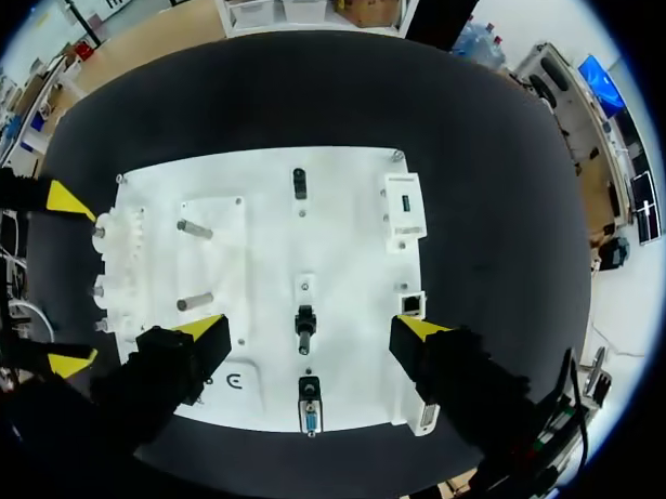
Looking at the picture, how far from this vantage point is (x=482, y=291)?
0.18 m

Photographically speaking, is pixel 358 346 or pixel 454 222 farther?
pixel 454 222

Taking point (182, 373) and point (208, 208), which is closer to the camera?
point (182, 373)

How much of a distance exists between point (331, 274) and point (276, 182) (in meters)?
0.08

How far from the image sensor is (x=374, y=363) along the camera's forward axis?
15.9cm

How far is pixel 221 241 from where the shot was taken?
15.8cm

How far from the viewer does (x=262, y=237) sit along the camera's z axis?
162 millimetres

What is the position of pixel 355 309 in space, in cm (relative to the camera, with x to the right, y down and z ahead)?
(1.7, 4.3, 16.2)

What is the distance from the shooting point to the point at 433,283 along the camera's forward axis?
6.93 inches

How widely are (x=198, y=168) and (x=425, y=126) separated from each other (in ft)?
0.72

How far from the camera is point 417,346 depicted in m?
0.08

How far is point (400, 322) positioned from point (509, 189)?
22.1 cm

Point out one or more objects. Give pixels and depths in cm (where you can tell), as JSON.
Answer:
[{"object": "long socket", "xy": [425, 420]}, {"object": "board", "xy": [343, 202], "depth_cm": 17.0}, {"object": "small square socket", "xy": [414, 302], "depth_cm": 15.1}, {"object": "white socket block", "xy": [403, 208], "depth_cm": 15.3}]

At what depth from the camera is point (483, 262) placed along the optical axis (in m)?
0.18

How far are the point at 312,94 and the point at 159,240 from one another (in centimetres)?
19.7

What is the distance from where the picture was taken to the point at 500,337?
178 millimetres

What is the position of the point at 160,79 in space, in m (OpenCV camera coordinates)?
(-0.229, -0.228, 0.175)

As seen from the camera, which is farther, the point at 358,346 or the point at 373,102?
the point at 373,102
